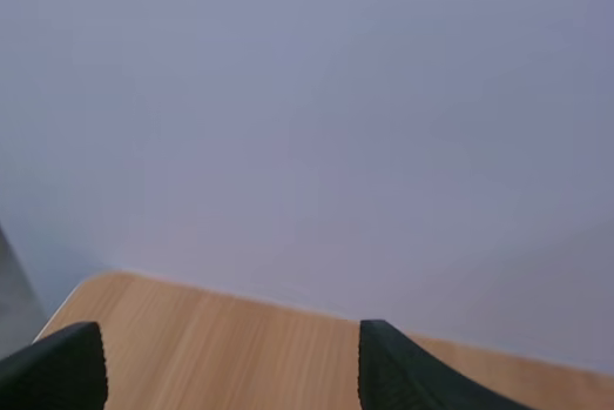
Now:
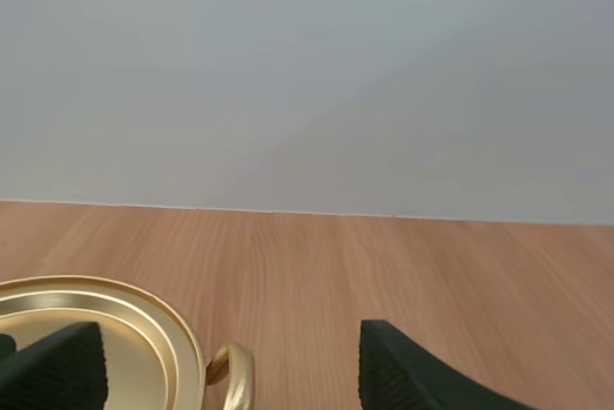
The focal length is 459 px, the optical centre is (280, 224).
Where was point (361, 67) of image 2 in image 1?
[576, 169]
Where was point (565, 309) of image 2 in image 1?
out of view
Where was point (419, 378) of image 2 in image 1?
on the gripper
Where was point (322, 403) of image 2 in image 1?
out of view
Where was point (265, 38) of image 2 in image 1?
[463, 127]
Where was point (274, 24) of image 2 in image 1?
[477, 115]
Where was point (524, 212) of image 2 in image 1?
out of view
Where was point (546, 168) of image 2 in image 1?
out of view
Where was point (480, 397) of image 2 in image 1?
on the gripper
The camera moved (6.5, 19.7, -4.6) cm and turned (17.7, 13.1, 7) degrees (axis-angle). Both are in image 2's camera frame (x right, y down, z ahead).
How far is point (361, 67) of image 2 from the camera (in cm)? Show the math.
In image 1: (576, 169)
Lens distortion: small
Corrected for the turn = (576, 169) rotated by (-17.7, -13.1, -7) degrees = (445, 284)
Shift in y = 284 - 67 = 217 px
Pixels from centre = 284 - 224 = 60 px
Depth = (focal length * move down - pixels from centre * move ahead) / shift = (459 * 19.7 - 60 * (-4.6)) / 217 = (9042.3 - (-276)) / 217 = 9318.3 / 217 = 42.9 cm
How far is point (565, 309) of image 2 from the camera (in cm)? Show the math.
In image 1: out of view, so can't triangulate
Estimated depth: about 37.4 cm
